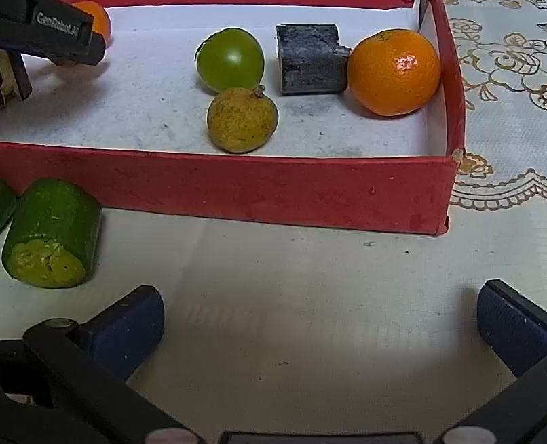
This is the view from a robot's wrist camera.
**Question:** At what distance from the camera does the dark block located at (x=311, y=57) appear, in centimeters? A rough figure will do.
**Answer:** Approx. 24 cm.

**Question:** Determine the distance from the green fruit located at (x=230, y=59) to the point at (x=298, y=352). In centimeters, please. A rough figure will do.
**Answer:** Approx. 15 cm.

**Question:** The point at (x=100, y=249) and the dark block located at (x=311, y=57): distance, in centimeters? A rough figure will do.
**Answer:** Approx. 13 cm.

**Question:** Need to know the nearer one: the point at (x=510, y=80) or the point at (x=77, y=240).
**Answer:** The point at (x=77, y=240).

**Question:** How far is the point at (x=6, y=313) from me, looking through this camera, in centimeters? A rough figure will do.
**Answer:** Approx. 17 cm.

**Question:** Which is the closer of the two, the point at (x=100, y=249) or the green fruit located at (x=230, y=59)?
**Answer:** The point at (x=100, y=249).

**Question:** So how far away from us is the point at (x=298, y=352) in this picture, in centimeters? A rough figure will do.
**Answer:** Approx. 15 cm.

**Question:** the point at (x=3, y=76) or the point at (x=510, y=224) nearer to camera
**Answer:** The point at (x=510, y=224).

